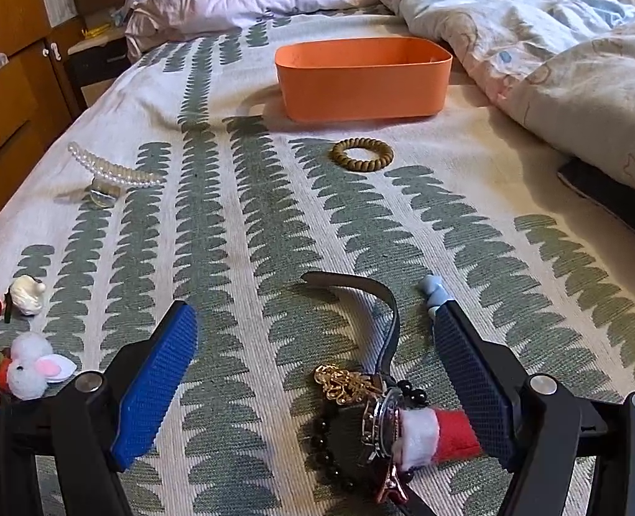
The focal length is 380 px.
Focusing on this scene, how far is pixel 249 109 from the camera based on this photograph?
471 millimetres

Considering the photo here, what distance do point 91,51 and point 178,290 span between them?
159.3cm

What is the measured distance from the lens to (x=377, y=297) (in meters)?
0.22

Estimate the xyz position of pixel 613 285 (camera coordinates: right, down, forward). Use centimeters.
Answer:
(21.3, 2.8, 21.8)

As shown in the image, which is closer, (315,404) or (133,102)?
(315,404)

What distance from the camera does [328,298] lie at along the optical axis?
23.9 centimetres

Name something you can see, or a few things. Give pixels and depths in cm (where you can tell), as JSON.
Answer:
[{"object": "orange basket", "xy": [363, 79], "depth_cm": 35.5}, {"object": "gold chain", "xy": [344, 382]}, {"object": "leaf-patterned bedspread", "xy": [258, 230], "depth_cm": 29.5}, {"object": "red-and-white hat clip", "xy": [436, 433], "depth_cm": 14.7}, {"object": "black bead bracelet", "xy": [331, 448]}, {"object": "brown coil hair tie", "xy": [361, 155]}]

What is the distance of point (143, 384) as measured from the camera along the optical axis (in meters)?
0.08

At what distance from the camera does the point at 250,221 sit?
12.10 inches

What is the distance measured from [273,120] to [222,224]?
167mm

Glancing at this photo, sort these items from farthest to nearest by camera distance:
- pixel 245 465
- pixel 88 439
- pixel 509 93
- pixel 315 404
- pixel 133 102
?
pixel 133 102
pixel 509 93
pixel 315 404
pixel 245 465
pixel 88 439

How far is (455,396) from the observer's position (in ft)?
0.62

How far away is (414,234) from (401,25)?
0.69 meters

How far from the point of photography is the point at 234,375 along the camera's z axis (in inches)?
8.59

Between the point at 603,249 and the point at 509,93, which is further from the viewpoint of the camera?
the point at 509,93

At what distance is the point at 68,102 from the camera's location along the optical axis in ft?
4.62

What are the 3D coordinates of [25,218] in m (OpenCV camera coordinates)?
(-0.340, -0.034, 0.355)

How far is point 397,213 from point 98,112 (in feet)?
1.90
